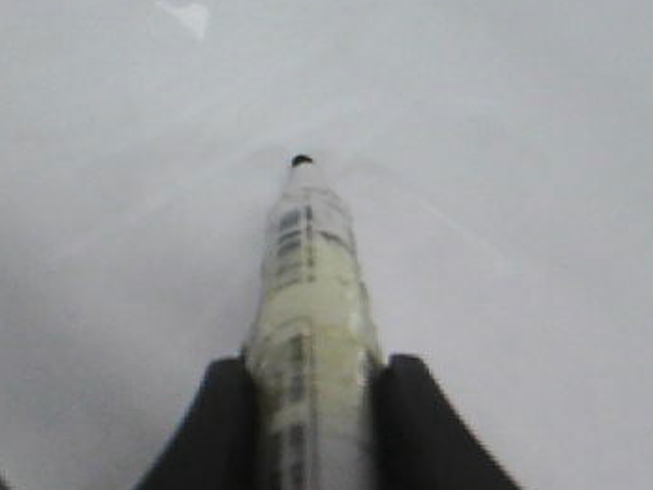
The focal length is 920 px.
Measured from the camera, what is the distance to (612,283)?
182mm

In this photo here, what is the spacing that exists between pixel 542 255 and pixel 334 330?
0.088 metres

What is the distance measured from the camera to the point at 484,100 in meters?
0.187

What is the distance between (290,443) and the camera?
3.82 inches

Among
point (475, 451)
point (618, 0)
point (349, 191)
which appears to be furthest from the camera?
point (349, 191)

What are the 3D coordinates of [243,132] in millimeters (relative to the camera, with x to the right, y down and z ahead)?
(-19, -25, 206)

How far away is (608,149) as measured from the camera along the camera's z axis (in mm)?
179

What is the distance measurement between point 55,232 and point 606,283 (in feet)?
0.418

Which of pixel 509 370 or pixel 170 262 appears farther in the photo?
pixel 170 262

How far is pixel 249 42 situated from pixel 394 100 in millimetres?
36

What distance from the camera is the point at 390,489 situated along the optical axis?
96 millimetres

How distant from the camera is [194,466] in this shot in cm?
8.9

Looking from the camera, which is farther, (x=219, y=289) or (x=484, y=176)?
(x=219, y=289)

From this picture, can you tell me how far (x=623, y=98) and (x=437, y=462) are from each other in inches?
4.38

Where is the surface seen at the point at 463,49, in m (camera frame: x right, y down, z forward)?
(0.028, -0.040, 0.188)

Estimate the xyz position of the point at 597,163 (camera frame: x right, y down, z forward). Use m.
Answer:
(0.053, -0.016, 0.180)

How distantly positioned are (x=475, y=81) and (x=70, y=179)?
9.9cm

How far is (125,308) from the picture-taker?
0.218 meters

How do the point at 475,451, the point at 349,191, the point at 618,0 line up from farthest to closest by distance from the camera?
the point at 349,191 > the point at 618,0 > the point at 475,451

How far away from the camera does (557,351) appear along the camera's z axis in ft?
0.611

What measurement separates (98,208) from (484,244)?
9.2cm

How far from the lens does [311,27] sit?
199 mm

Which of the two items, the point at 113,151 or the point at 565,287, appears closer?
the point at 565,287
